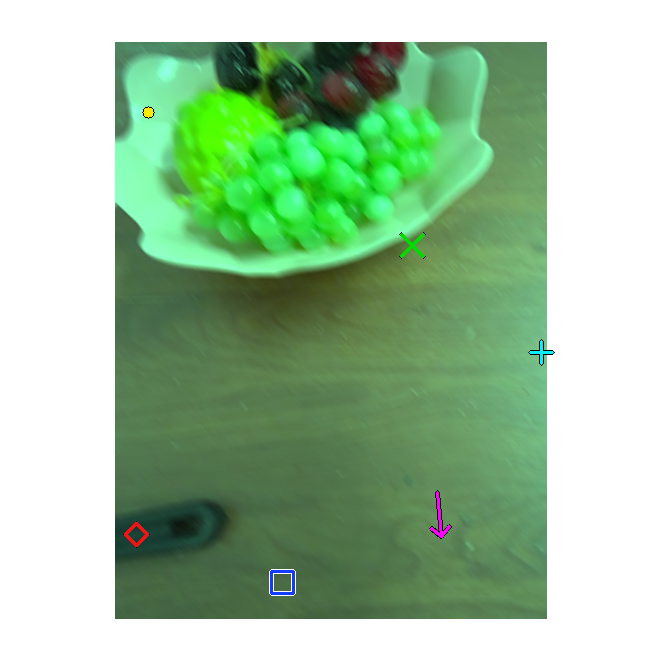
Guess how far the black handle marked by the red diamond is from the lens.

From where the picture was taken, the black handle marked by the red diamond is about 21.6 centimetres away.

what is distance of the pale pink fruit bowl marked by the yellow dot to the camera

The pale pink fruit bowl marked by the yellow dot appears at a camera distance of 29.4 centimetres.

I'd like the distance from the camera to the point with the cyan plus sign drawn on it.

Seen from the camera, the point with the cyan plus sign drawn on it lies at a depth of 22.6 centimetres.

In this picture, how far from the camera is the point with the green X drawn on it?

The camera sees the point with the green X drawn on it at a depth of 27.2 centimetres.

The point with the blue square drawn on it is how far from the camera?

Seen from the camera, the point with the blue square drawn on it lies at a depth of 20.8 centimetres.

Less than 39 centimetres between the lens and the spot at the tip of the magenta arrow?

Yes

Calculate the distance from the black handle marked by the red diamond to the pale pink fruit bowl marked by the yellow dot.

The direct distance between the black handle marked by the red diamond and the pale pink fruit bowl marked by the yellow dot works out to 28.0 centimetres.

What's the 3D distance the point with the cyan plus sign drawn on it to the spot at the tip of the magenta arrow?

The real-world distance between the point with the cyan plus sign drawn on it and the spot at the tip of the magenta arrow is approximately 12.0 centimetres.

